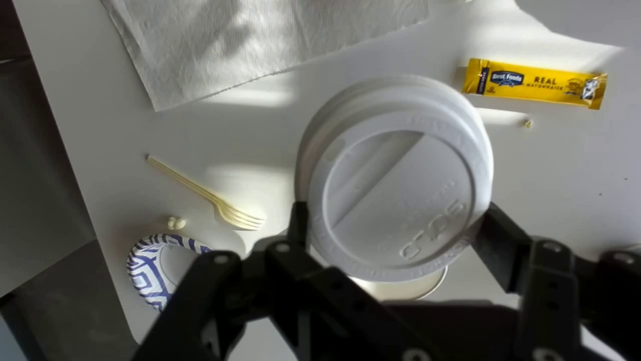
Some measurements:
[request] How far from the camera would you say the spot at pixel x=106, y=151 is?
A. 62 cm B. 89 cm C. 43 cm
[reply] C
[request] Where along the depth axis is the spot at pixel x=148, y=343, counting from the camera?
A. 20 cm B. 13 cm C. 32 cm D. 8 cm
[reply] D
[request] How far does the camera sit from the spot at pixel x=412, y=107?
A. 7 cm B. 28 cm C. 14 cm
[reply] C
